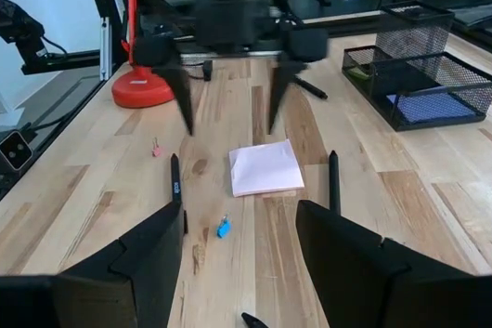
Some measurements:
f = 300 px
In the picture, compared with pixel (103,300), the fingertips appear higher.
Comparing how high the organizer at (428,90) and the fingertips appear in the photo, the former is higher.
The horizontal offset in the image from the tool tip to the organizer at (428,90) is 24 centimetres right.
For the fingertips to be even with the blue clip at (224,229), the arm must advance 15 centimetres.
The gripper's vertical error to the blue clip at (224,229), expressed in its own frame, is 11 centimetres down.
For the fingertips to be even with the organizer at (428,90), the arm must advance 27 centimetres.
